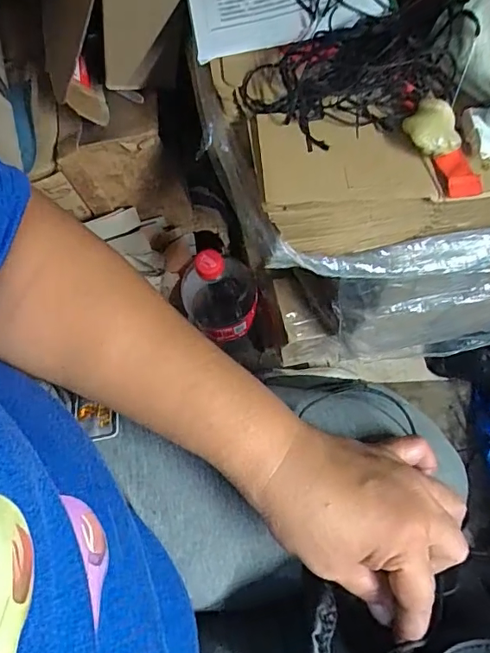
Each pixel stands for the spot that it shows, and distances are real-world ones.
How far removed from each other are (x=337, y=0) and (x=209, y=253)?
9.60 inches

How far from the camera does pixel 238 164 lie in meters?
0.397

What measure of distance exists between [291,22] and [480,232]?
0.225 metres

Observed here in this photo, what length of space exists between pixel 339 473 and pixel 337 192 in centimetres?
20.4

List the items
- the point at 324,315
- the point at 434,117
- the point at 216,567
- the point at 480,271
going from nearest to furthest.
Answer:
the point at 216,567 → the point at 434,117 → the point at 480,271 → the point at 324,315

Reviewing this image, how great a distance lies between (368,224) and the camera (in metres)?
0.371

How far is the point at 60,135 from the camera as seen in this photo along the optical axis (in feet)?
1.600

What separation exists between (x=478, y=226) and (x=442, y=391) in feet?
1.456

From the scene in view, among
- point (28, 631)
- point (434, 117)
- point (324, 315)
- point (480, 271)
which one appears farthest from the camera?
point (324, 315)

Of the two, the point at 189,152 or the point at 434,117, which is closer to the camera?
the point at 434,117

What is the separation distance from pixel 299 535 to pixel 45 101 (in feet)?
1.617

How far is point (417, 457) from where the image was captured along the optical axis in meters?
0.299

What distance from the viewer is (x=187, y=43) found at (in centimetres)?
43.1

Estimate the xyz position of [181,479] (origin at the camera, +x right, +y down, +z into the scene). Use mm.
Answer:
(-39, 95, 302)

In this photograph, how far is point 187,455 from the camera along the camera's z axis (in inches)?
12.06

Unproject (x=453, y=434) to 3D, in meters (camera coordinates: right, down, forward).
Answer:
(0.312, 0.162, 0.750)

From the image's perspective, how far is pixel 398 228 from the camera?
0.378 m

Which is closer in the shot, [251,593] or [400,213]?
[251,593]

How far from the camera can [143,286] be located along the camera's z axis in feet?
0.869

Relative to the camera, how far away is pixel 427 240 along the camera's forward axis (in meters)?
0.386

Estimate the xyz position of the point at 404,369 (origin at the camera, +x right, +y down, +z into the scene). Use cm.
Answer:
(25.1, 6.7, 78.4)

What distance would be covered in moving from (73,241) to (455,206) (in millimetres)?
271

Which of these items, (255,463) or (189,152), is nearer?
(255,463)
